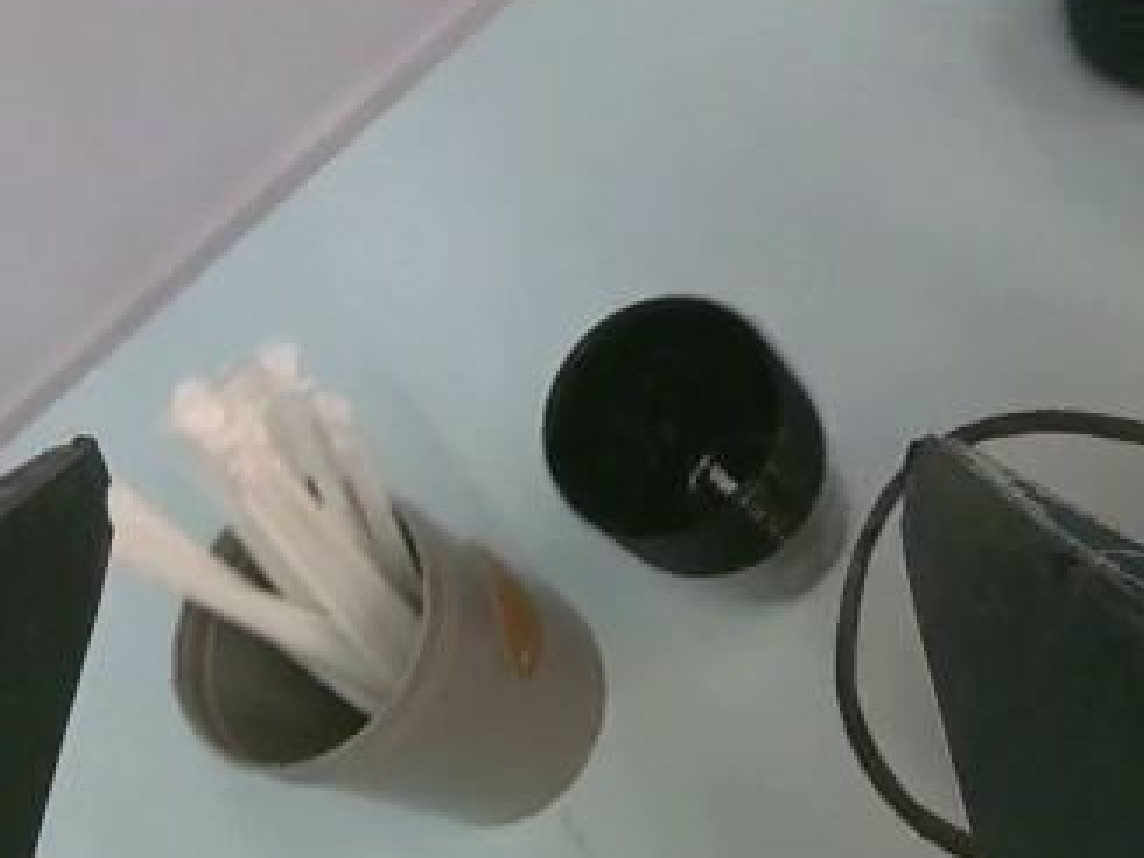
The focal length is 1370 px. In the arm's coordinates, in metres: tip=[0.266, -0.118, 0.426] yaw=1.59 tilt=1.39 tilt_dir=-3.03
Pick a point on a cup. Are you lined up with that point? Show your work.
Cup: pixel (687, 446)
Spot straight below the gripper: (1023, 848)
Offset right in the image ≈ -0.096 m
Offset up in the image ≈ 0.148 m
Image right, in the arm's axes = (cos(yaw), sin(yaw)) = (cos(1.59), sin(1.59)) = (-0.019, 1.000)
Image up, in the arm's axes = (-sin(yaw), cos(yaw)) = (-1.000, -0.019)
Move = offset right · image right + offset up · image up = -0.096 · (-0.019, 1.000) + 0.148 · (-1.000, -0.019) = (-0.146, -0.099) m
Target = tip + move = (0.266, -0.118) + (-0.146, -0.099) = (0.120, -0.217) m
Length of the move = √((-0.146)² + (-0.099)²) = 0.176 m
Lined up (within 0.02 m)? 0.176 ≥ 0.02, so no
